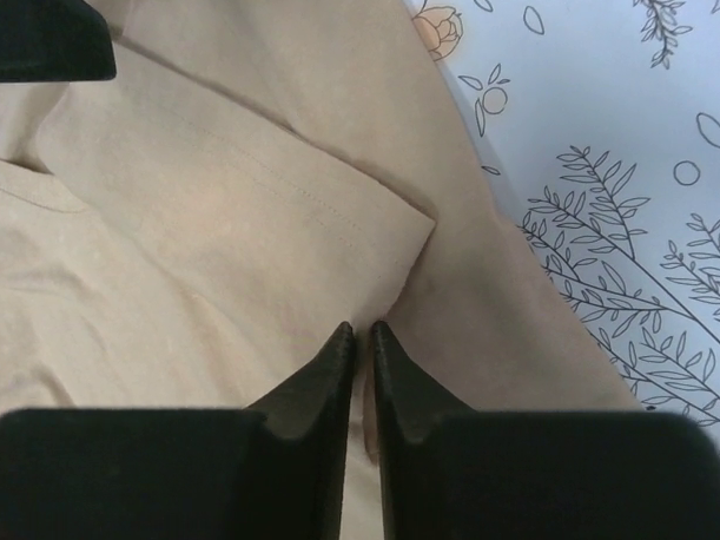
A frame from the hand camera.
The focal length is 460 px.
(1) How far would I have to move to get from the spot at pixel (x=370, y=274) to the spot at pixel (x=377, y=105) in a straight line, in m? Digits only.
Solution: 0.055
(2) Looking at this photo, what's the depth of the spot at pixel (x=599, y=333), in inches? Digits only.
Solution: 5.3
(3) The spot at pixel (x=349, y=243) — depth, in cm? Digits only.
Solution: 15.9
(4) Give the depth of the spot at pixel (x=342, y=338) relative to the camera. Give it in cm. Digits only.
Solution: 12.6
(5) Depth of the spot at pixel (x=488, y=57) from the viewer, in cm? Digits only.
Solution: 13.7
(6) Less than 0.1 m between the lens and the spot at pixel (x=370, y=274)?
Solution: No
